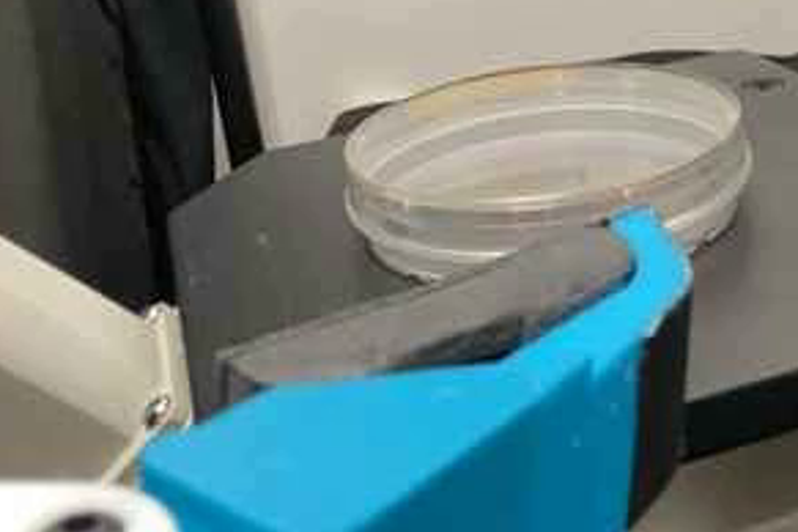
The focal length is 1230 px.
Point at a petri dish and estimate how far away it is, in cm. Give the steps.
Position in the image: (475, 165)
Opposite edges: (347, 188), (747, 145)
Span in the image = √((747 - 347)² + (188 - 145)²) = 402 px
Real span ≈ 8.5 cm
Distance from the camera = focal length · real span / span in the image = 1230 · 8.5 / 402 = 26.0 cm
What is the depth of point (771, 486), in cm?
26.3
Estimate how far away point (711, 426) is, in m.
0.201
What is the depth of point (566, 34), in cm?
93.5
